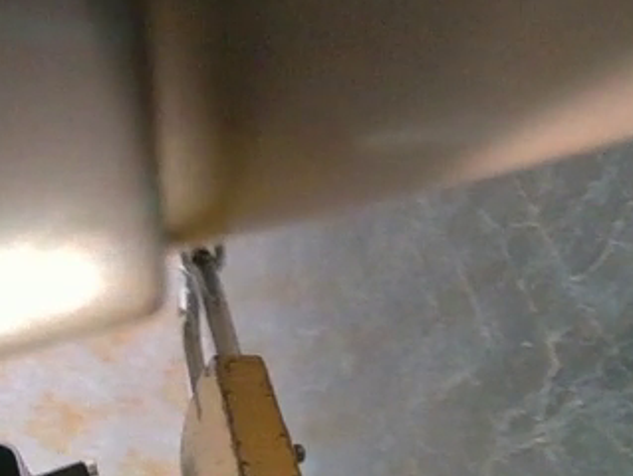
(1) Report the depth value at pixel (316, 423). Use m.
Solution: 0.349 m
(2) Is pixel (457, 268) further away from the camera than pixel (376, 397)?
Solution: no
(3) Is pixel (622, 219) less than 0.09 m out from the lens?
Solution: no
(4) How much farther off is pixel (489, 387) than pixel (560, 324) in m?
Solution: 0.033 m
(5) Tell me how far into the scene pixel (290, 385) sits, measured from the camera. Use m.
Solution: 0.386 m
